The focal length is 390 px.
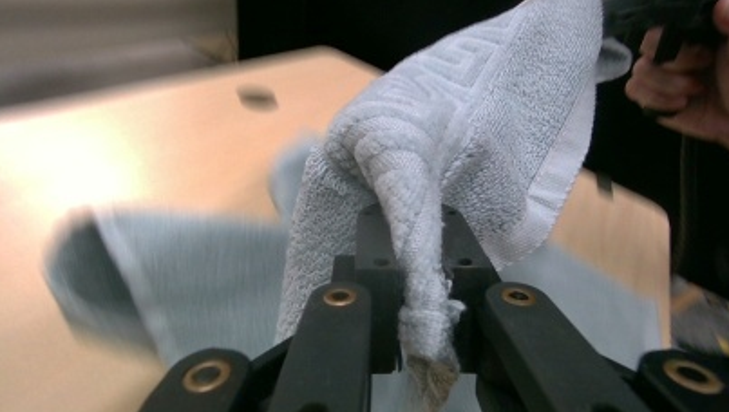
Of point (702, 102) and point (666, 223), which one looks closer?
point (702, 102)

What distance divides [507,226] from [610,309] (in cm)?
30.2

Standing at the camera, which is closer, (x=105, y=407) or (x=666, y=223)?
(x=105, y=407)

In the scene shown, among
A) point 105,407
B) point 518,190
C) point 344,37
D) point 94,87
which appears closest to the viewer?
point 518,190

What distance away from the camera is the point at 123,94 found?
45.7 cm

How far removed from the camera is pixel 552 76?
0.175 meters

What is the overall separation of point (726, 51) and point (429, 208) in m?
0.301

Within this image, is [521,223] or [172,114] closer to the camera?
[521,223]

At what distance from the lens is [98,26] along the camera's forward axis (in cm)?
139.0

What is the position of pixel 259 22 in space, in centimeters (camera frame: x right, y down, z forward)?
(-37.6, -65.9, 141.4)

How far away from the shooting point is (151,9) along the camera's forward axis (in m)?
1.519

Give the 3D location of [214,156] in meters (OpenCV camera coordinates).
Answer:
(-0.155, -0.052, 0.408)

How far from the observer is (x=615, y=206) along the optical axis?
20.78 inches

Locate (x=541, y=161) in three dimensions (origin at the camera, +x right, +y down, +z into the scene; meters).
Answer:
(0.076, -0.019, 0.167)

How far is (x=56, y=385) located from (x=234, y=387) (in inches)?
9.20

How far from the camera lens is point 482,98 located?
6.38 inches

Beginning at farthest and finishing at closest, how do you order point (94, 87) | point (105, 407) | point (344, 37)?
point (94, 87), point (344, 37), point (105, 407)

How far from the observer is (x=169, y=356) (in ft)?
0.790

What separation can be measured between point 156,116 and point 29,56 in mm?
1233

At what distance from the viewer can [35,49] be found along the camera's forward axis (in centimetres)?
126.7

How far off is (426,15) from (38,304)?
1.165m

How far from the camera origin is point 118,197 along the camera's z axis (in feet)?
1.092

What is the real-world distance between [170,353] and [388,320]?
0.214 m
